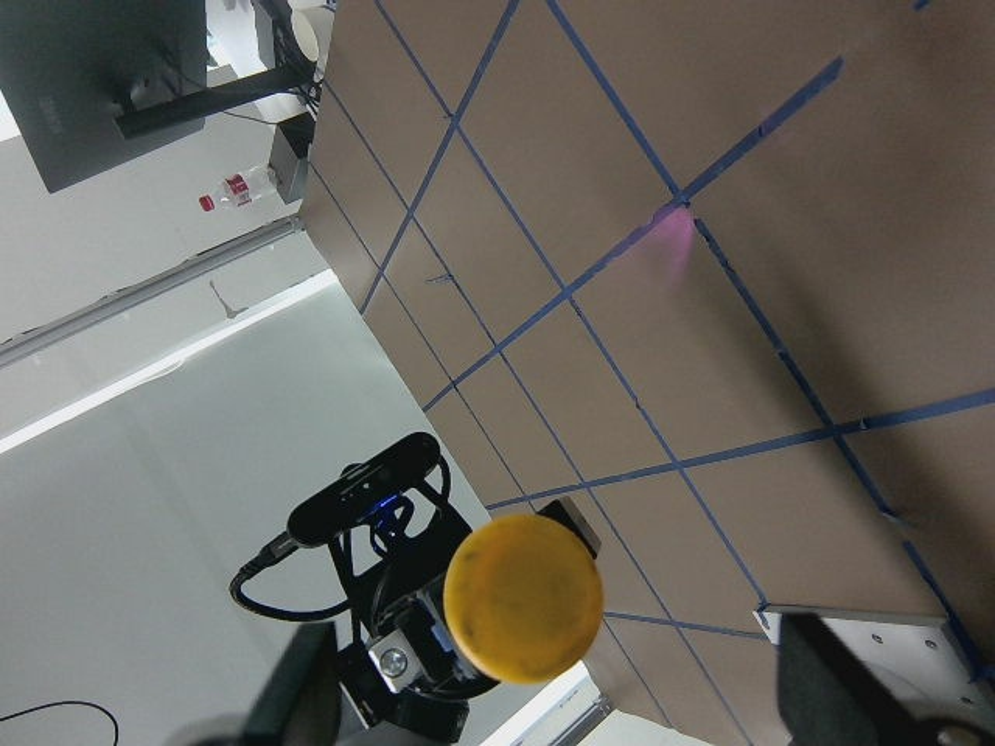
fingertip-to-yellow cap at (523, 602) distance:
28 millimetres
